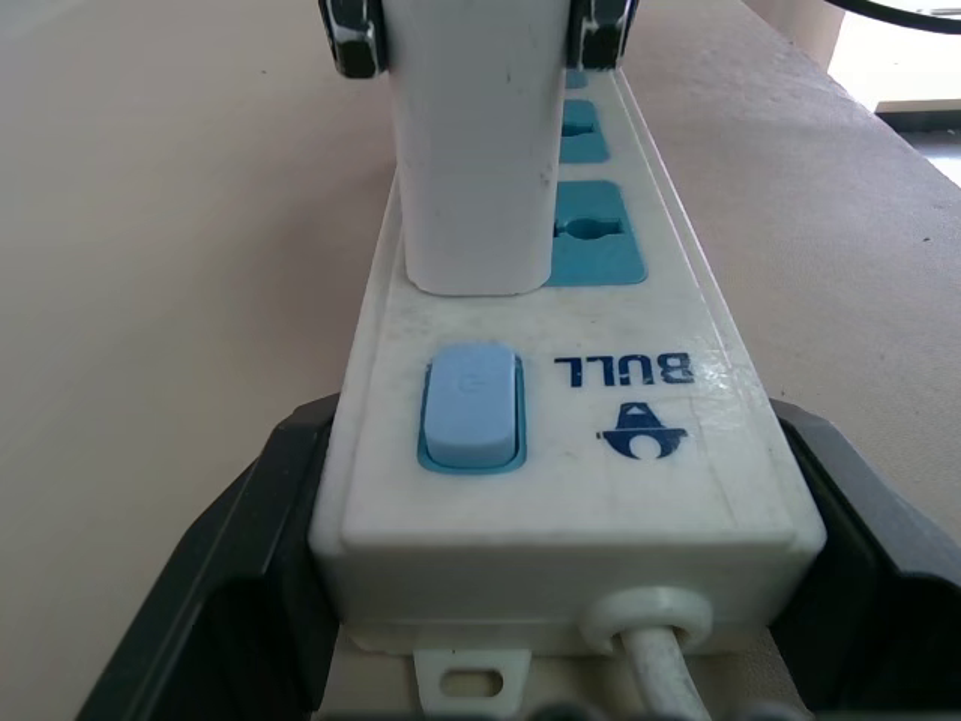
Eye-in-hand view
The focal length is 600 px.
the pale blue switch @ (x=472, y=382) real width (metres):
0.011
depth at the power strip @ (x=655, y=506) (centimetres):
6.6
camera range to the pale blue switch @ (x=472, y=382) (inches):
3.0
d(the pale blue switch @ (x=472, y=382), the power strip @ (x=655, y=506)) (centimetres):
2.6
